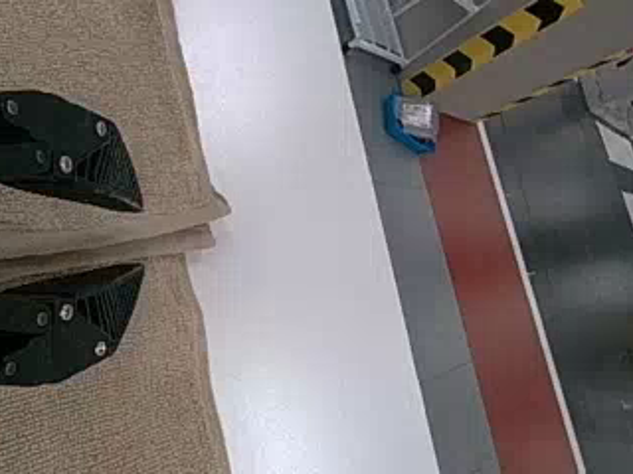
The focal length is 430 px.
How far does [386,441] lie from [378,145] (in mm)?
1739

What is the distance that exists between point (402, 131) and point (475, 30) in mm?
530

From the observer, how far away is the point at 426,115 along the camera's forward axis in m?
2.036

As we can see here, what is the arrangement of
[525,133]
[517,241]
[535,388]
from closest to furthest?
[535,388] → [517,241] → [525,133]

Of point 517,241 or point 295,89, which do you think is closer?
point 295,89

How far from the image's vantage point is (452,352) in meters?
1.906

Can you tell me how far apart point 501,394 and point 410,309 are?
762 mm

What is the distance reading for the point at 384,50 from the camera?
2.057m

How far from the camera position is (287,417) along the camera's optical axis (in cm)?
26.8

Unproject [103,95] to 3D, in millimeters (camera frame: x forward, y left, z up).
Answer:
(238, 123, 82)

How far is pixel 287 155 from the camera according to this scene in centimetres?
33.3

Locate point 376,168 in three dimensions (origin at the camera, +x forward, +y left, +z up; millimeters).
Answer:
(1889, -259, 297)

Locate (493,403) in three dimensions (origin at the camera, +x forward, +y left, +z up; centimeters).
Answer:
(204.4, -81.9, -77.7)

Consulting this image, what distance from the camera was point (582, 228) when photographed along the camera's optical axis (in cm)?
391.9

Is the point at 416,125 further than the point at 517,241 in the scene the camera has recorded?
No

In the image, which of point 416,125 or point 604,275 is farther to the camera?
point 604,275

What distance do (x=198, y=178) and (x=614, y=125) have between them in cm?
763.4

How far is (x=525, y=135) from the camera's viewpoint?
3491mm

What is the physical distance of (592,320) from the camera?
3425 mm

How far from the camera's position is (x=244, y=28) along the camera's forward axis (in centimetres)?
34.0

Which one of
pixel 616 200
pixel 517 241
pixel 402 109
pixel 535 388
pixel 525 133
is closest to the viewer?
pixel 402 109

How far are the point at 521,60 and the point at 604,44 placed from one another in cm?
39.3

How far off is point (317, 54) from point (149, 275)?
267 mm
